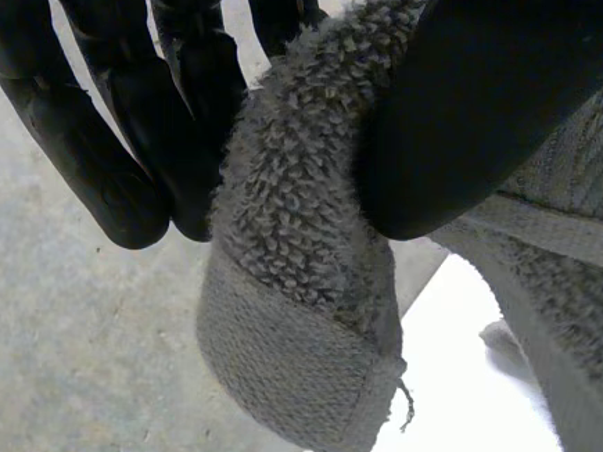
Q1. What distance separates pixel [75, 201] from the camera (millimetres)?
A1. 552 millimetres

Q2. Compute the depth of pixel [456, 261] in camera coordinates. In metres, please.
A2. 0.673 metres

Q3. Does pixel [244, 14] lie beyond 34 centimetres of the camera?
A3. Yes

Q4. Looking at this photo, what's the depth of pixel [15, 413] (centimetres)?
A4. 51.7 centimetres

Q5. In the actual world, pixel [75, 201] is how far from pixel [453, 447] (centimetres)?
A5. 43.2 centimetres

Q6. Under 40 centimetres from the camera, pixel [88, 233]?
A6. No

